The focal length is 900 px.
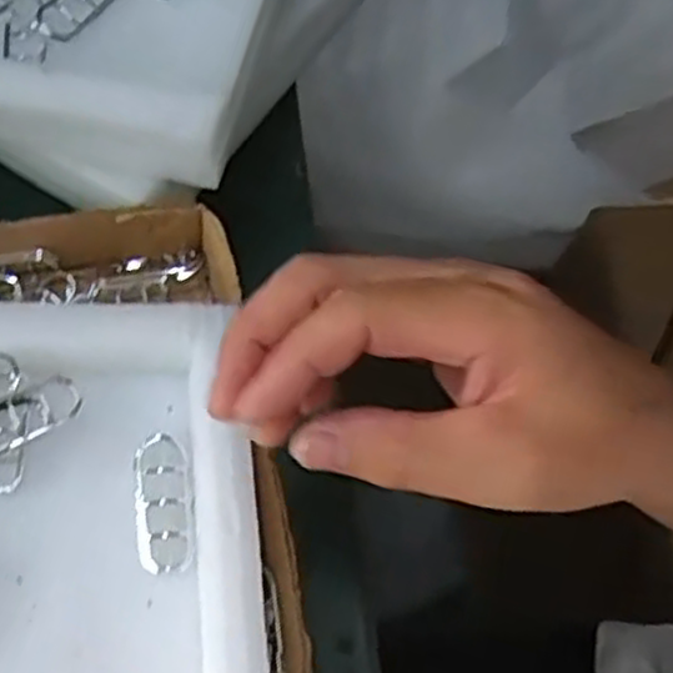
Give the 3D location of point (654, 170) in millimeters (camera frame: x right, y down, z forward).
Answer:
(308, -167, 953)

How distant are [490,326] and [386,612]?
33.5cm

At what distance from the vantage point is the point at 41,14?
0.39 meters

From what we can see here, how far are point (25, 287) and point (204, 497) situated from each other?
149mm

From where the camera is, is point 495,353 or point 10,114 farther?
point 10,114

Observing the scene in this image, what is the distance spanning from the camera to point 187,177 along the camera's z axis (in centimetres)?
39.3

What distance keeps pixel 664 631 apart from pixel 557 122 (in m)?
0.55

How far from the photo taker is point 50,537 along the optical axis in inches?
13.03

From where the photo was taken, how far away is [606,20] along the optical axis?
1009mm

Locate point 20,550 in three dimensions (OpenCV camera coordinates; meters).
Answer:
(-0.119, 0.080, 0.326)

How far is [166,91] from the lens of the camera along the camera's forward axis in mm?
368

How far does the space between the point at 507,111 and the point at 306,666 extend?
71.7cm

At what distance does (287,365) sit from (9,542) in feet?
0.46

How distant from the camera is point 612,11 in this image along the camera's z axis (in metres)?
1.01

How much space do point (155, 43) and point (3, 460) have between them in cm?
19.2

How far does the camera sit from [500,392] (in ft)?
0.91

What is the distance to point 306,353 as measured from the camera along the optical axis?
0.876ft

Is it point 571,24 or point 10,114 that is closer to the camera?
point 10,114

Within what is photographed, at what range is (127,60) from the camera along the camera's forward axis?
379 millimetres

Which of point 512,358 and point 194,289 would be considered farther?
point 194,289

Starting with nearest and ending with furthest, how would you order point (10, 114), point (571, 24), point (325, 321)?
point (325, 321) < point (10, 114) < point (571, 24)

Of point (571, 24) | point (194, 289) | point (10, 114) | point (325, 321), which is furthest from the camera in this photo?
point (571, 24)

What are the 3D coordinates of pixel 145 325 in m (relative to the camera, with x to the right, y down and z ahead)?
(-0.077, -0.005, 0.354)
